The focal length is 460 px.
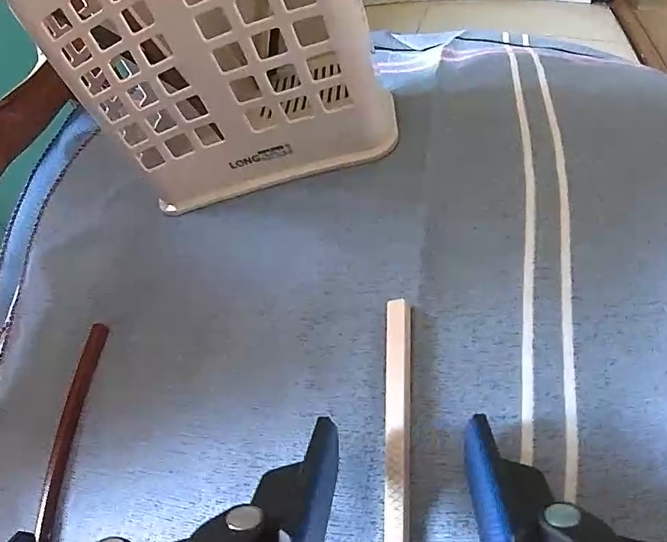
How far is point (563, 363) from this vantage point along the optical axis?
0.423ft

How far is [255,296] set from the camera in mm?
187

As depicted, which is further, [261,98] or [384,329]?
[261,98]

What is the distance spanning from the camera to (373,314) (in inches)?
6.45

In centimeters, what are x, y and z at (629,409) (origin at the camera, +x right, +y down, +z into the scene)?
(8.6, 4.0, 11.1)

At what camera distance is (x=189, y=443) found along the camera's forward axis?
0.157 meters

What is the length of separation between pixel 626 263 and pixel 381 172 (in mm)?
113

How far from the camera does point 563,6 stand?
112.3cm

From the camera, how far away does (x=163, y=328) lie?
19.4 centimetres

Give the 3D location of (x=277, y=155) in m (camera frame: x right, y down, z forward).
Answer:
(-0.028, -0.055, 0.217)

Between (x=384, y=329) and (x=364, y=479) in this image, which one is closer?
(x=364, y=479)

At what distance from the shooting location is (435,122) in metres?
0.214

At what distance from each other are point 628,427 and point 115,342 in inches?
8.24

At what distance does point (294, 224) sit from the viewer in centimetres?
20.6

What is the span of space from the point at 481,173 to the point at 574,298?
0.069 meters

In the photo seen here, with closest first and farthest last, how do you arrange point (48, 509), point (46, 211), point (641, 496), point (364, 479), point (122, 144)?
1. point (641, 496)
2. point (364, 479)
3. point (48, 509)
4. point (122, 144)
5. point (46, 211)

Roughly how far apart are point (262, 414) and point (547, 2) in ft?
4.898

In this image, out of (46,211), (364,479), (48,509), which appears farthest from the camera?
(46,211)

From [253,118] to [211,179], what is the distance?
4.4 cm

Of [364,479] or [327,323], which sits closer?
[364,479]

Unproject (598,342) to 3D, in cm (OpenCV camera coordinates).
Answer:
(8.3, 2.2, 12.8)

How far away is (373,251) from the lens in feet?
0.593

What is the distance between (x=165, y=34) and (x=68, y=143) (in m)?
0.169
